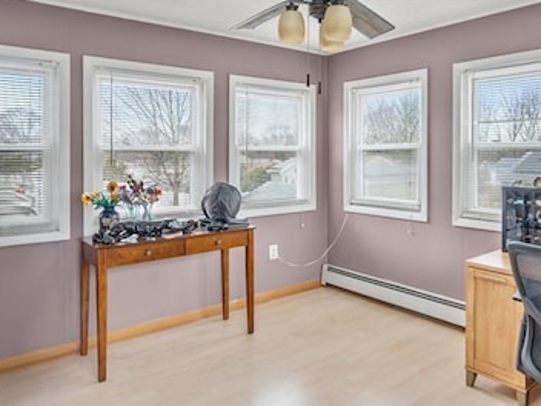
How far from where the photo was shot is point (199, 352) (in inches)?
135

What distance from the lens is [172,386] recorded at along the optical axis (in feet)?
9.77

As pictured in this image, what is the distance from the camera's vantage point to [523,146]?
3.07 m

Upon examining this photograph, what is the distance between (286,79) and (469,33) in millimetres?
1727

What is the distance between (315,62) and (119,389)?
3.23m

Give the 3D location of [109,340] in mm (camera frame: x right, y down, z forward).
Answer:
(-1134, 980, 3677)

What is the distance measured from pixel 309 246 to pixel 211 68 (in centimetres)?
195

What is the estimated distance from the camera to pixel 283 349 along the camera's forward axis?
3386 mm

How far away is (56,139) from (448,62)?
2936 mm

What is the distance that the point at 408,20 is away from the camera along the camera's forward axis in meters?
3.40

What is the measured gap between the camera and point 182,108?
3896 mm

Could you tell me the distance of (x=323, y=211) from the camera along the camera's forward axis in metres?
4.75

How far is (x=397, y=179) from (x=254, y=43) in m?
1.78

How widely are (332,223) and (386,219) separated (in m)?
0.73

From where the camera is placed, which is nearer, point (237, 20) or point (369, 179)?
point (237, 20)

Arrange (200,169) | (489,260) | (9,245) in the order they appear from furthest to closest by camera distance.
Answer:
(200,169) > (9,245) > (489,260)

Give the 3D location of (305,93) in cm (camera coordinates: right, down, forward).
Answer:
(35, -109, 451)

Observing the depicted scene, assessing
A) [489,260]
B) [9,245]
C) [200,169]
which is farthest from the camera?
[200,169]

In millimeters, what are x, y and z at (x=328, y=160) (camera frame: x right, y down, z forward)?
(608, -443, 4726)

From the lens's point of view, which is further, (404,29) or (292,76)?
(292,76)

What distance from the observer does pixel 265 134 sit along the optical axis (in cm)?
432

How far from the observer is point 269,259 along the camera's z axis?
4416mm

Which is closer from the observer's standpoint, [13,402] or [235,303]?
[13,402]
